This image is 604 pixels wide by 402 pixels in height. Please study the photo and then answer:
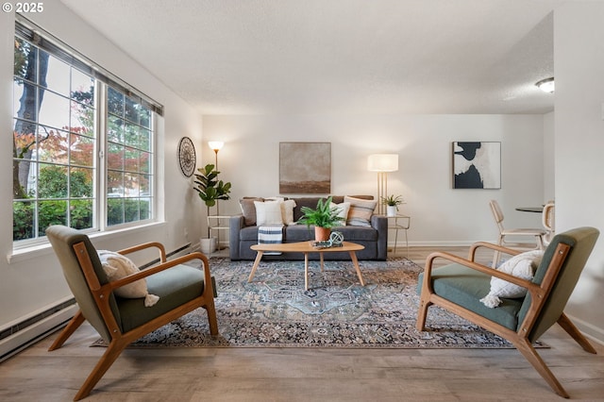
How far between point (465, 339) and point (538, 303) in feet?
1.98

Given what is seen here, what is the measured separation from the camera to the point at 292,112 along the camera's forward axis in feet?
15.1

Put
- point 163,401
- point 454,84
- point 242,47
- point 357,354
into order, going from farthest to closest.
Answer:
point 454,84 > point 242,47 > point 357,354 > point 163,401

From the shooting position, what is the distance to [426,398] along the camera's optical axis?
1.23 m

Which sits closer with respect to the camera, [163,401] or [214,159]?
[163,401]

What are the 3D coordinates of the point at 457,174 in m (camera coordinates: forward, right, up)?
(4.68, 2.78, 0.48)

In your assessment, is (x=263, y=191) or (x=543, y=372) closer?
(x=543, y=372)

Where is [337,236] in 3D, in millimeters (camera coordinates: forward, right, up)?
(2773, 375, -375)

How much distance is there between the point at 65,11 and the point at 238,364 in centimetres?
286

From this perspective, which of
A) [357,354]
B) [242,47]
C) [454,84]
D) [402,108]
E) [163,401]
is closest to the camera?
[163,401]

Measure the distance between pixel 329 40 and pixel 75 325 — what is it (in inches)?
114

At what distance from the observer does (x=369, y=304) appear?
226cm

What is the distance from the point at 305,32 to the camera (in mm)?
2273

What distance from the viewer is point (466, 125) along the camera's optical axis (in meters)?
4.71

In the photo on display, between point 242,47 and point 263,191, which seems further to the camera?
point 263,191

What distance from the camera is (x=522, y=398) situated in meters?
1.23

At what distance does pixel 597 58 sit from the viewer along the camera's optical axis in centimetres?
172

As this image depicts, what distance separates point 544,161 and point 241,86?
5334 mm

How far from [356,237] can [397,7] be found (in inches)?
104

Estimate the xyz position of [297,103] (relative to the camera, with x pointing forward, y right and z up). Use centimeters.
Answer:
(412, -7, 154)

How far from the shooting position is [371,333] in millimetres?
1779

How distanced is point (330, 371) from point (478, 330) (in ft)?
3.71

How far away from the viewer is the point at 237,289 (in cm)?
262
